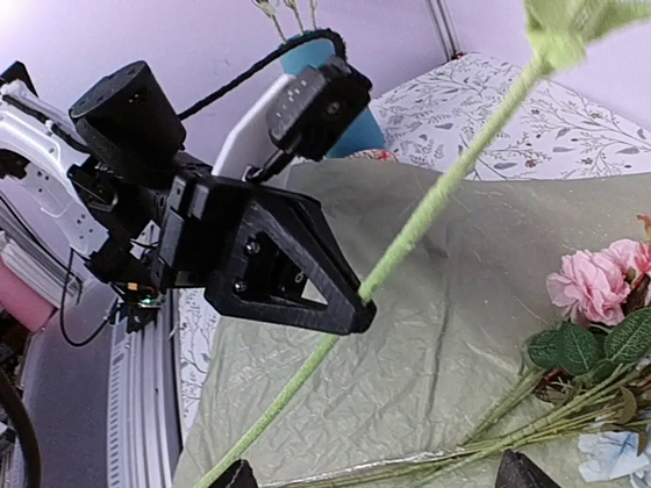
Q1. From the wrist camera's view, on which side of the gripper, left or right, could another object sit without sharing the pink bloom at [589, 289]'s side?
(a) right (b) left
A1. (b) left

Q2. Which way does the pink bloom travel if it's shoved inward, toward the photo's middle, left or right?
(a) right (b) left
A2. (b) left

